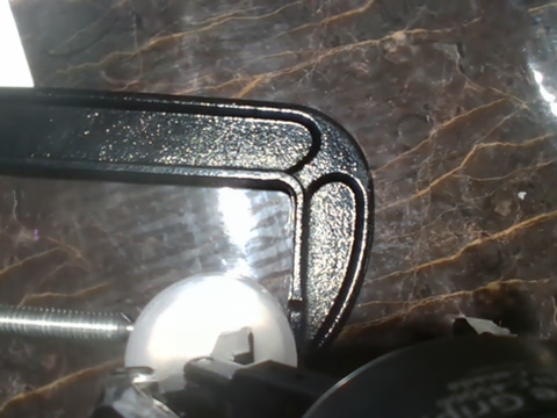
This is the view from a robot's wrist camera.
Q: Could you tell me how far apart point <474, 24> and point <212, 156> really are? Tell me briefly.
A: Estimated: 16.4 centimetres.
Q: Estimate how far from the lens point <474, 24> is. Tell me briefly.
A: Estimated at 30.0 centimetres.
Q: If I'm looking through this camera, how far away is point <301, 191>? Tell me briefly.
A: Roughly 27.3 centimetres from the viewpoint.
